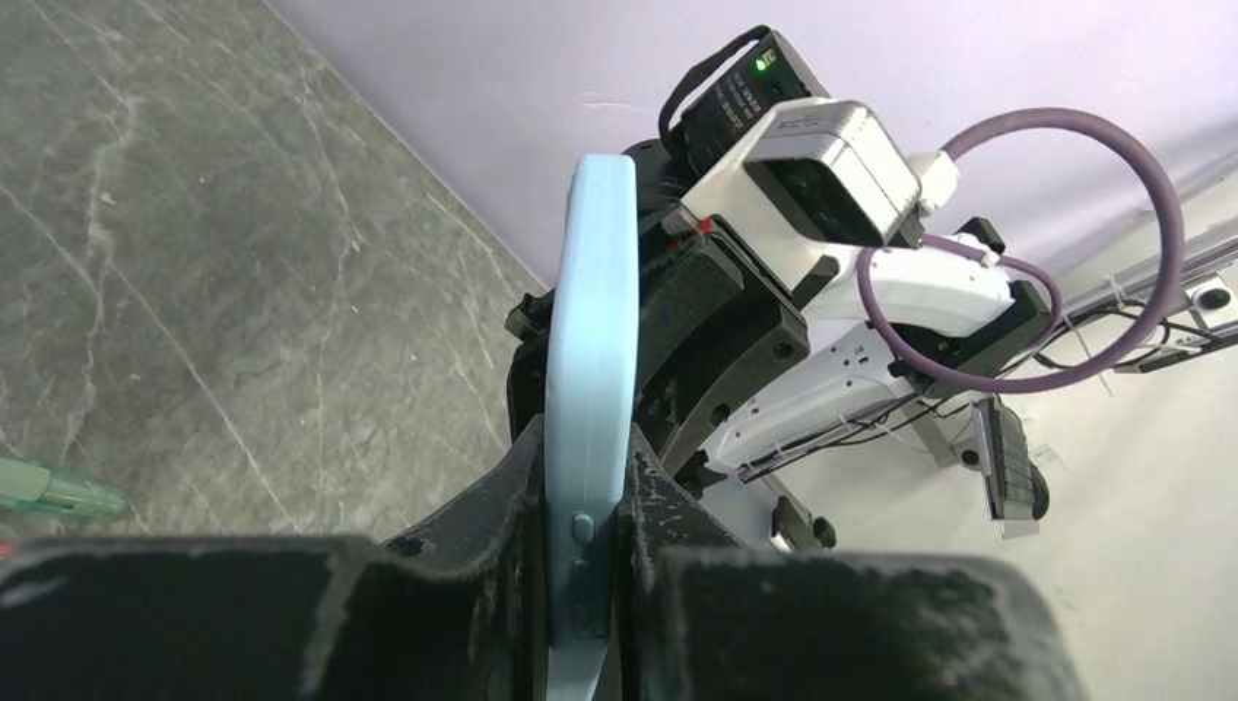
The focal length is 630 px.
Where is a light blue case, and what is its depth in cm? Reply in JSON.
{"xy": [591, 365], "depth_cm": 8.3}
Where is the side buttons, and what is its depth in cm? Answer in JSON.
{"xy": [583, 529], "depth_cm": 9.3}
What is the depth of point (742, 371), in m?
0.231
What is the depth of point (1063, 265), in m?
0.801
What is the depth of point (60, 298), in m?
0.387
